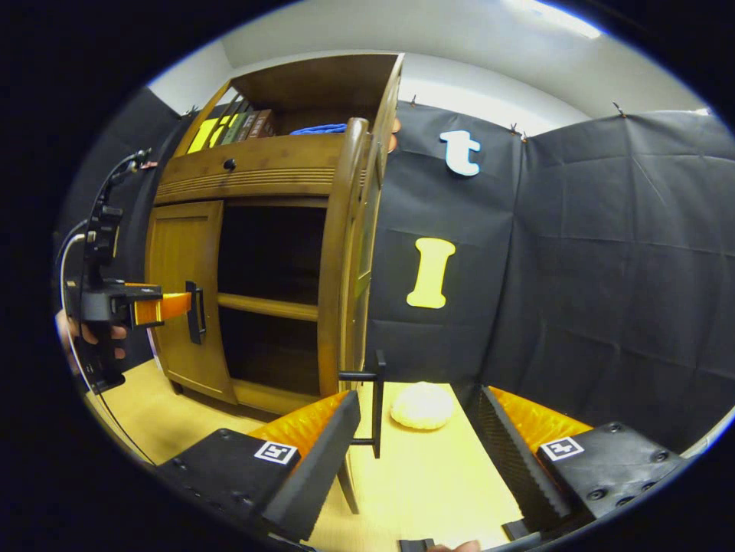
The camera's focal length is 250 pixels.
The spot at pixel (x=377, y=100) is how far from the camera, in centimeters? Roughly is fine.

Approximately 39 cm

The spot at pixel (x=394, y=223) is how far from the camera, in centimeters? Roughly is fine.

Approximately 55 cm

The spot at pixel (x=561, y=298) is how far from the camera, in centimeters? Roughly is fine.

Approximately 40 cm

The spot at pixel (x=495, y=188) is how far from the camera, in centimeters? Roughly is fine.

Approximately 55 cm

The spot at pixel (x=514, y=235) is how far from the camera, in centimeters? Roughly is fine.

Approximately 56 cm

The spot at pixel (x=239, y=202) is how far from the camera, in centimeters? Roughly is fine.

Approximately 23 cm

